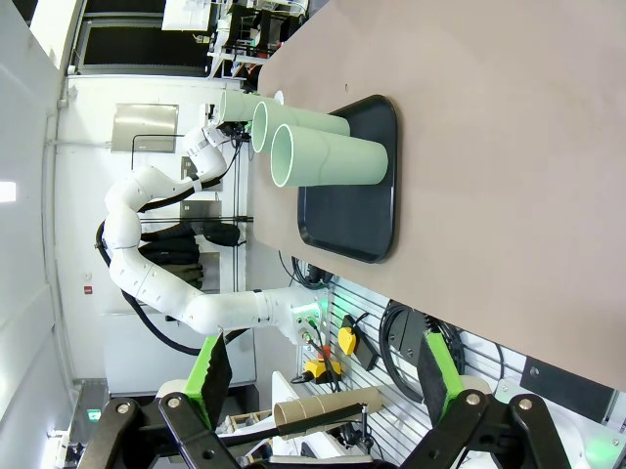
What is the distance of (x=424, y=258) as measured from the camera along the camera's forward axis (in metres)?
0.45

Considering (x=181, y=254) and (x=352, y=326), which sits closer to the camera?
(x=352, y=326)

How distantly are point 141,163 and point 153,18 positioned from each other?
1.97 metres

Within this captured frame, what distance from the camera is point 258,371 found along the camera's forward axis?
444.6 cm

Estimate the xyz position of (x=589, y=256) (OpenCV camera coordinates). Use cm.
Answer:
(24.4, 1.0, 24.7)

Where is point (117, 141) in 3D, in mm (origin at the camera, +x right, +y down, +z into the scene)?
(-2388, -1264, 3736)

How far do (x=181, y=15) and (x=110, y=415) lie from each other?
340.5 centimetres

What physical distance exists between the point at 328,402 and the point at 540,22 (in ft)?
2.54

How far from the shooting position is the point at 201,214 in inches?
164.79

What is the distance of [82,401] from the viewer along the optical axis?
335.5cm

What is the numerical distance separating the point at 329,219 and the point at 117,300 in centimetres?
415.7

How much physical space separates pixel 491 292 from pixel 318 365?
67.8cm

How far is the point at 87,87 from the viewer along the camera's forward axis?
3476mm

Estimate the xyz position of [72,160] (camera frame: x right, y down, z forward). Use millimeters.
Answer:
(-2953, -1032, 3554)

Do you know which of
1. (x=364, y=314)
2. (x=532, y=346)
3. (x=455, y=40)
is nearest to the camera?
(x=532, y=346)

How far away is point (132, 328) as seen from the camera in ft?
12.64

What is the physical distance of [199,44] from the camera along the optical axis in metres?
3.94

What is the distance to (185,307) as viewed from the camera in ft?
2.95

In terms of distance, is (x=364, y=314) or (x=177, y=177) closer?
(x=364, y=314)

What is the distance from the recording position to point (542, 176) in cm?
29.0

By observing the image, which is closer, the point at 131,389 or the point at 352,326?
the point at 352,326

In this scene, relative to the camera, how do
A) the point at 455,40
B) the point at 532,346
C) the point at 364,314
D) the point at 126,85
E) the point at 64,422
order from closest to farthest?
the point at 532,346 < the point at 455,40 < the point at 364,314 < the point at 64,422 < the point at 126,85

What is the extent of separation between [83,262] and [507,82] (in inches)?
181.26
